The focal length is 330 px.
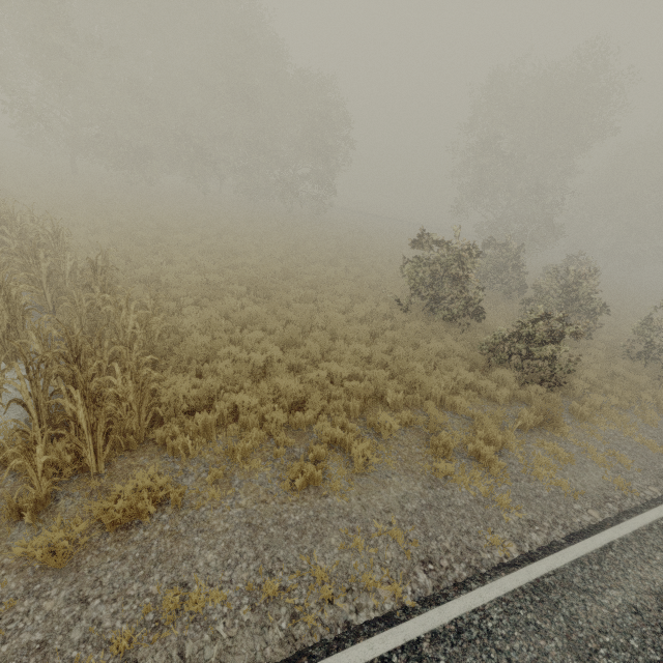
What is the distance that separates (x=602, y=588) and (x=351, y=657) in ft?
12.8

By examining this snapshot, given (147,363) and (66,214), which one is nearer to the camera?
(147,363)

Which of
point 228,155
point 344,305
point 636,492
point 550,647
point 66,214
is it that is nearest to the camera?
point 550,647

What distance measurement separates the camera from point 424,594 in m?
4.33

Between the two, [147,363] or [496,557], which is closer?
[496,557]

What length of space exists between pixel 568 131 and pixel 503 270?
17659 millimetres

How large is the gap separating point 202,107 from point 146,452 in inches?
1195

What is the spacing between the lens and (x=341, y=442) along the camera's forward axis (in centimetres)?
646

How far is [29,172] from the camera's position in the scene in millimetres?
23203

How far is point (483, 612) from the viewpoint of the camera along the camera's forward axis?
4164 millimetres

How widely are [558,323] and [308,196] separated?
26.1 m

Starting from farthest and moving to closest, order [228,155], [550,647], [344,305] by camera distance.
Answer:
1. [228,155]
2. [344,305]
3. [550,647]

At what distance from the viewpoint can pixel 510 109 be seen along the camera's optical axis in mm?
29188

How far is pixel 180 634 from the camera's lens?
3502 millimetres

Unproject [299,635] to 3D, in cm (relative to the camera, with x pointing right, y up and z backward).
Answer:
(-35, -337, -368)

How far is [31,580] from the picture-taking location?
143 inches

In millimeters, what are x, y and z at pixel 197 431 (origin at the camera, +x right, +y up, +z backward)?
(-2355, -1755, -5820)

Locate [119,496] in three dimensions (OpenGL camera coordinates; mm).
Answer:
(-2981, -2325, -4664)

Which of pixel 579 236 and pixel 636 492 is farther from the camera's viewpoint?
pixel 579 236

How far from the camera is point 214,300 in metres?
11.2

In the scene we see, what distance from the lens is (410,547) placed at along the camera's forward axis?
491cm

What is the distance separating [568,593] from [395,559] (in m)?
2.42
